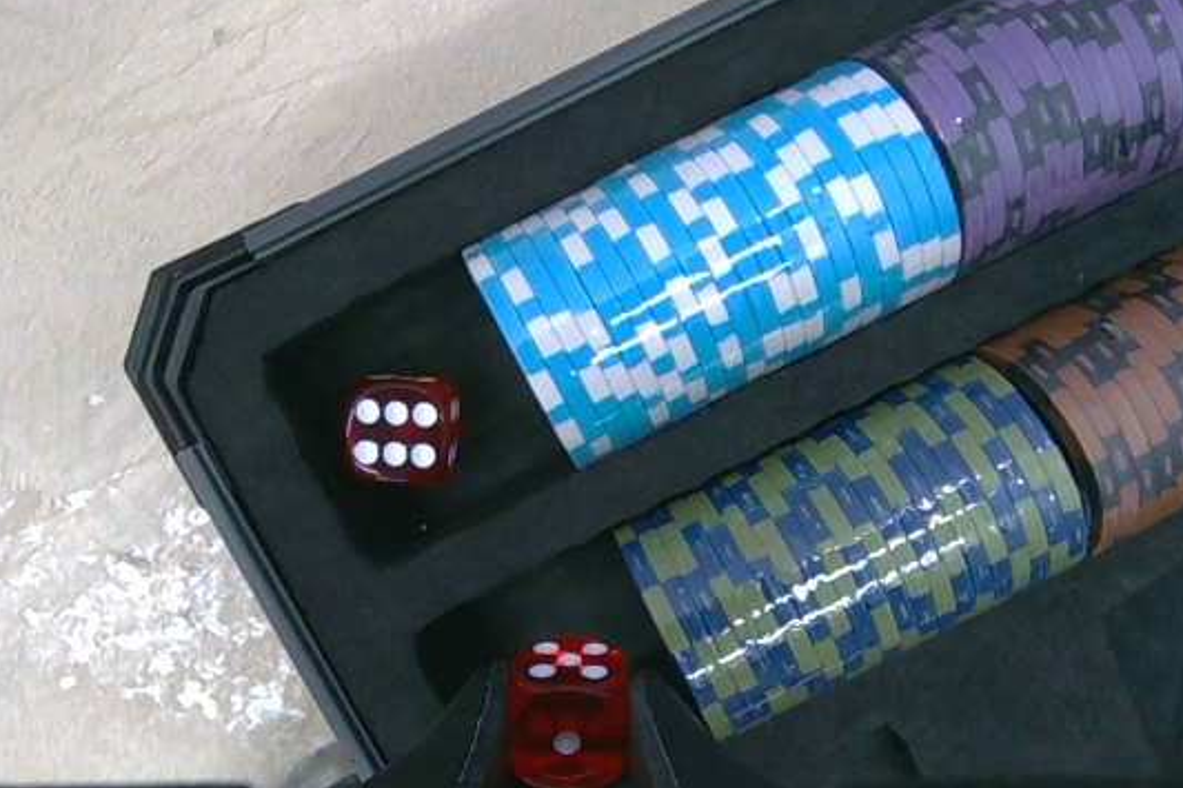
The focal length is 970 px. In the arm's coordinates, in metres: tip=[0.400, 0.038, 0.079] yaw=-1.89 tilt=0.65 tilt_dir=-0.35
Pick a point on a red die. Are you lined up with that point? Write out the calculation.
Red die: pixel (571, 669)
Spot straight below the gripper: (570, 686)
Offset right in the picture ≈ 0.000 m
Offset up in the picture ≈ 0.003 m
Picture right, in the arm's axes = (cos(yaw), sin(yaw)) = (cos(-1.89), sin(-1.89)) = (-0.314, -0.949)
Picture up, in the arm's axes = (-sin(yaw), cos(yaw)) = (0.949, -0.314)
Move = offset right × picture right + offset up × picture up = 0.000 × (-0.314, -0.949) + 0.003 × (0.949, -0.314) = (0.003, -0.001) m
Target = tip + move = (0.400, 0.038) + (0.003, -0.001) = (0.403, 0.037) m
Distance to move = √(0.003² + (-0.001)²) = 0.003 m
Lined up (within 0.02 m)? 0.003 < 0.02, so yes
